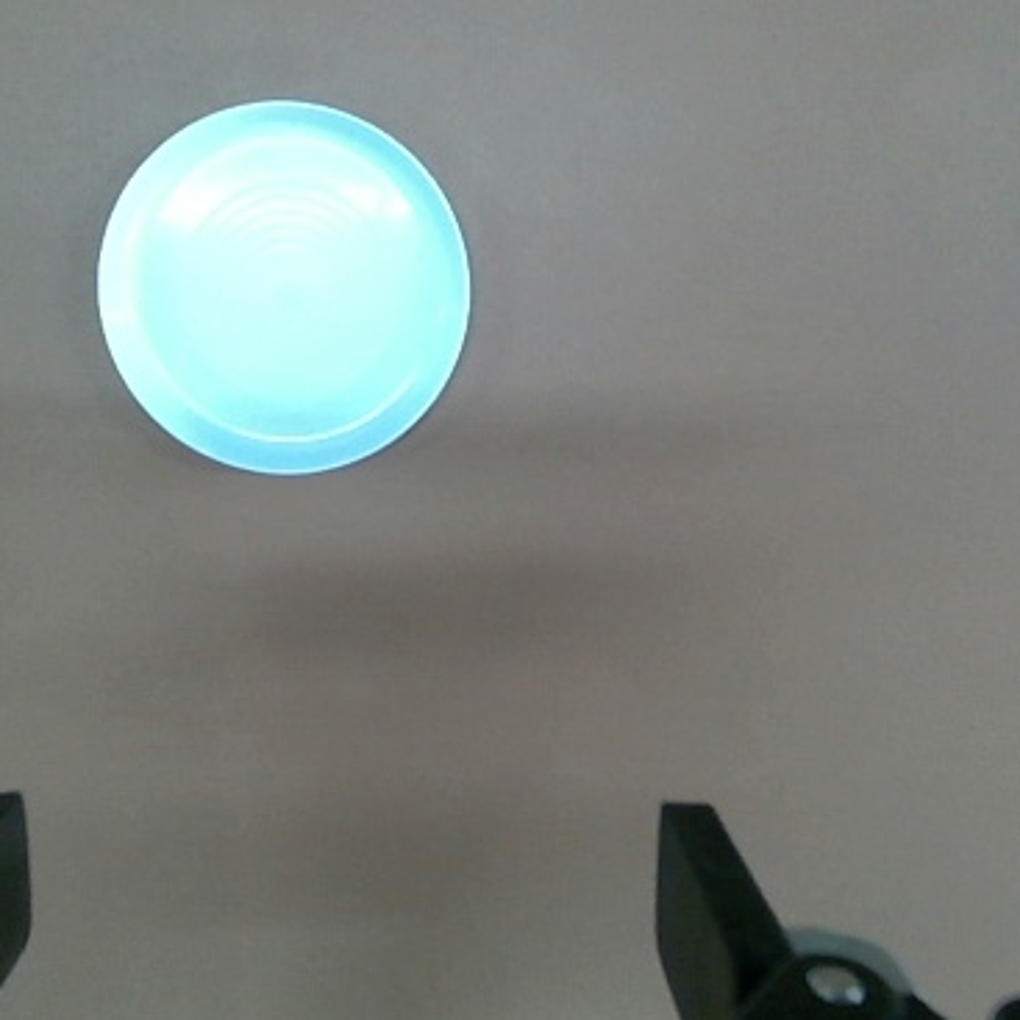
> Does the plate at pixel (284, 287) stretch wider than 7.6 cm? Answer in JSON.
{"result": true}
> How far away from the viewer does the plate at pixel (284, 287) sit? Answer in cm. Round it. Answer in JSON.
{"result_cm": 55}
